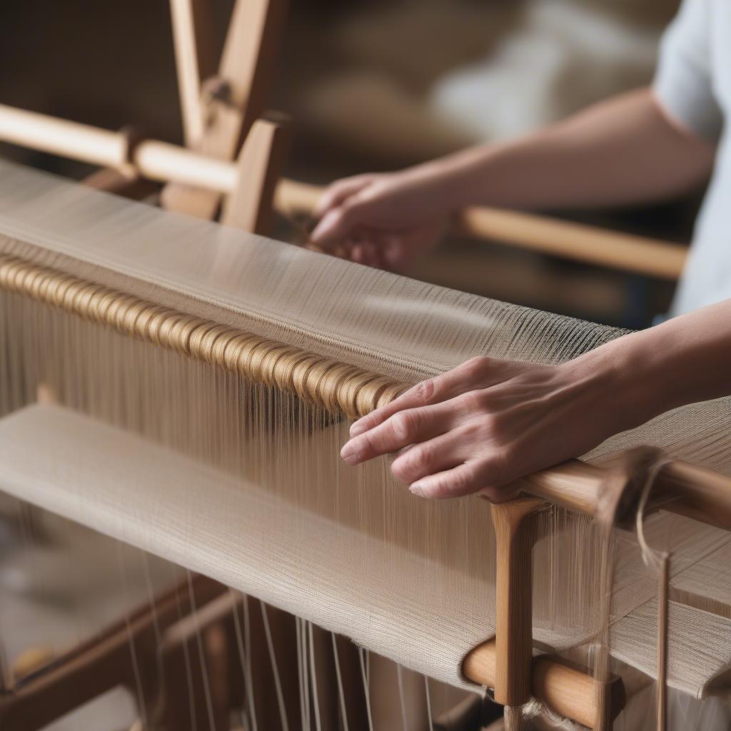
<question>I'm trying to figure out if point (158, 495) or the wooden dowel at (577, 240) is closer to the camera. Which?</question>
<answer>point (158, 495)</answer>
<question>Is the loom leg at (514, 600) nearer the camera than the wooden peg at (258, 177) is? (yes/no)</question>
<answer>Yes.</answer>
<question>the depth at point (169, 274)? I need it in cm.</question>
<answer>113.9</answer>
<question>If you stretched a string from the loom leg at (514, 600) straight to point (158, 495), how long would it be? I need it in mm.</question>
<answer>318</answer>
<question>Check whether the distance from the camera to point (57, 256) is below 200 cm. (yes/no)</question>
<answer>Yes.</answer>
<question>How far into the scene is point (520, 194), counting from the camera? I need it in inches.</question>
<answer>61.8</answer>
